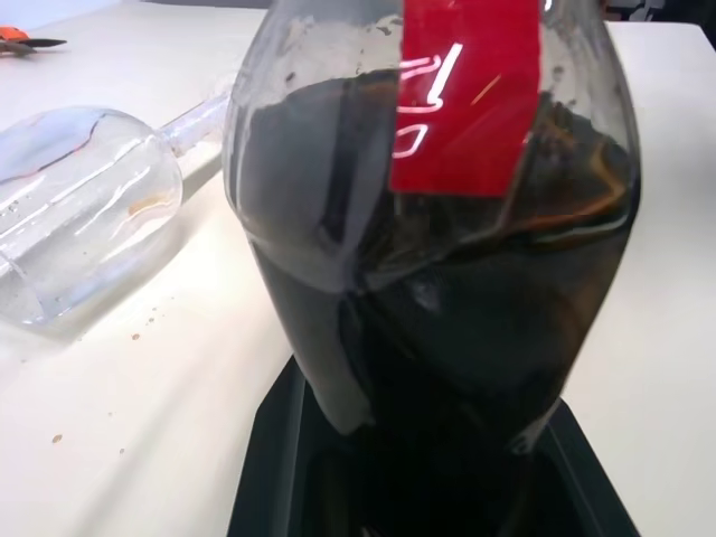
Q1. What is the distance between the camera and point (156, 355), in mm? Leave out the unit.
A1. 168

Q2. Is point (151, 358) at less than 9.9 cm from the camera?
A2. no

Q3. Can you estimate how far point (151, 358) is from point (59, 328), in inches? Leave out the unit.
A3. 1.9

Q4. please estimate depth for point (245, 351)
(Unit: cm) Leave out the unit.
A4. 16.8

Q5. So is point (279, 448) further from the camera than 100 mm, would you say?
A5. no

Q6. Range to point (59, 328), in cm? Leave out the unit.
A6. 18.0

